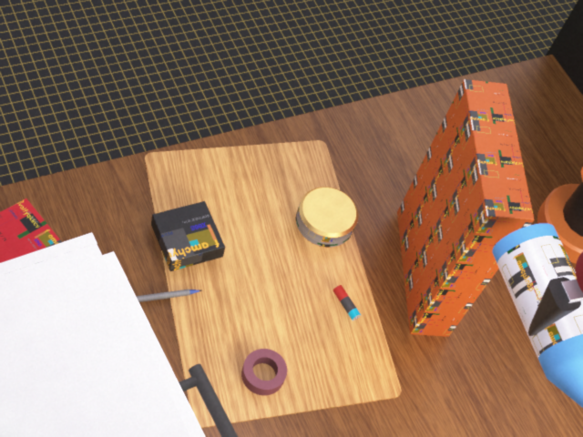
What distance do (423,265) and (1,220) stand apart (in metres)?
0.56

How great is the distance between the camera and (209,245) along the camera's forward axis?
4.091ft

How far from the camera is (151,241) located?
4.163ft

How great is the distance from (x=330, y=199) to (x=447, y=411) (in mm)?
331

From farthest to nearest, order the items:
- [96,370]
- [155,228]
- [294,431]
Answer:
1. [155,228]
2. [294,431]
3. [96,370]

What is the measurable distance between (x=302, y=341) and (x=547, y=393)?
0.34m

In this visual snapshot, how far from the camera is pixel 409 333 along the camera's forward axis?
126.5 cm

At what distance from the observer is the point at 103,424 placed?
611mm

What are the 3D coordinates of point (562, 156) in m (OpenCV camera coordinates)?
(0.435, -0.100, 1.496)

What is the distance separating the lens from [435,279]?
117.5 cm

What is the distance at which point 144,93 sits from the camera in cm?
237.3

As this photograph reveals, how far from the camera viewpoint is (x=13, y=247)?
1.20m

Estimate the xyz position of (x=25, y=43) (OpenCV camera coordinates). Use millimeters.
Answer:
(-681, -450, 2392)

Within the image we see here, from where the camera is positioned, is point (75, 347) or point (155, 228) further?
point (155, 228)

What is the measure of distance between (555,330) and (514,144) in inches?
10.41

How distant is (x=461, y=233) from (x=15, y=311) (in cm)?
60.1

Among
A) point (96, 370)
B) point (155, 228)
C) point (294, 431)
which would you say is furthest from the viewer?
point (155, 228)

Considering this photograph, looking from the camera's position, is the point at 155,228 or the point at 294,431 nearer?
the point at 294,431

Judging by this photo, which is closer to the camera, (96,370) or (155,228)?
(96,370)

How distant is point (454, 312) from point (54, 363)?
0.69 metres

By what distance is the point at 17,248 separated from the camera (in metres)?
1.20

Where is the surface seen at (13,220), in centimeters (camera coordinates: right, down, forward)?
(-36.5, 0.3, 122.3)

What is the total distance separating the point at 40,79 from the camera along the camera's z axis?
91.97 inches
